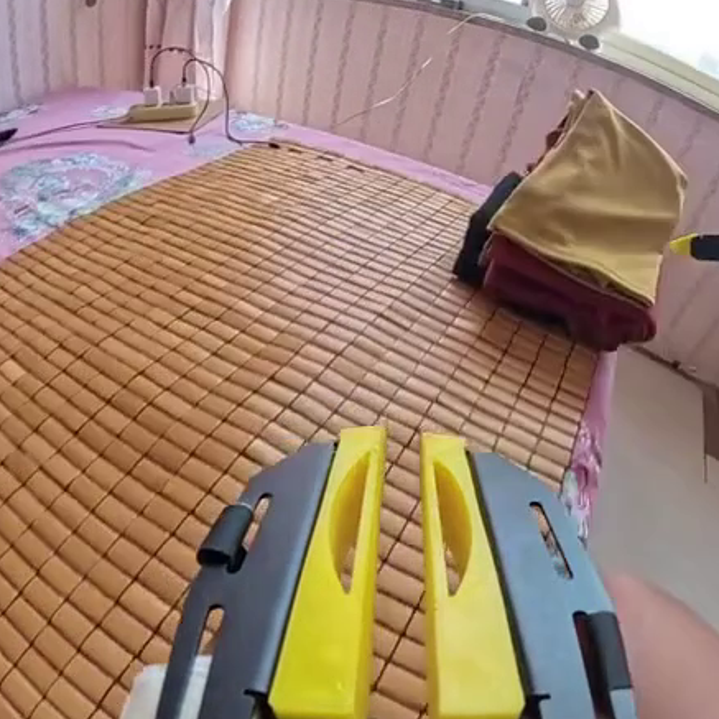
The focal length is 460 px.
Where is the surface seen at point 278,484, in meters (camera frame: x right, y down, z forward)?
(-0.018, 0.027, 0.098)

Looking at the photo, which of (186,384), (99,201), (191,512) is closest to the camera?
(191,512)

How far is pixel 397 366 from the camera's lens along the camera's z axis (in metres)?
0.467

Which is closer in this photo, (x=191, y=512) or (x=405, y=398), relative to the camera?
(x=191, y=512)

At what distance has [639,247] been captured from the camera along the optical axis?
523mm

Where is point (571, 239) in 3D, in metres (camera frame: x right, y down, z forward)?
(0.250, -0.151, 0.516)

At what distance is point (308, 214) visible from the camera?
707mm

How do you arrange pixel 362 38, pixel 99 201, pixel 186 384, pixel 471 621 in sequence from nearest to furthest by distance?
pixel 471 621
pixel 186 384
pixel 99 201
pixel 362 38

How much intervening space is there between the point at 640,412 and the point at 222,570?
1.417 metres

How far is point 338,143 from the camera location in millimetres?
996

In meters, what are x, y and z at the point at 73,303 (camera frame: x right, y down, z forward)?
(-0.331, -0.073, 0.488)

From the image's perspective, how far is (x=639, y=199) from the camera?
517 millimetres

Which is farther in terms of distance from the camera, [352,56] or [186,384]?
[352,56]

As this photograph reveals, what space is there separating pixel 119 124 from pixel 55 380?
92.8 centimetres

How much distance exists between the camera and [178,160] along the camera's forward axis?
2.790 feet

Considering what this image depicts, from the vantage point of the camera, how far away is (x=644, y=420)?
1.182m

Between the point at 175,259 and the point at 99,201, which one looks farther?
the point at 99,201

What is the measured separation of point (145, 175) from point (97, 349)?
0.501m

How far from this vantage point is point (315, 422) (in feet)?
1.311

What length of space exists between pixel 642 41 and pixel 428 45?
25.66 inches

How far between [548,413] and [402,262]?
29.6 cm

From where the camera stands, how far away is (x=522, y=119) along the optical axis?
1.232 meters

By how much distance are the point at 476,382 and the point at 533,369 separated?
82 mm
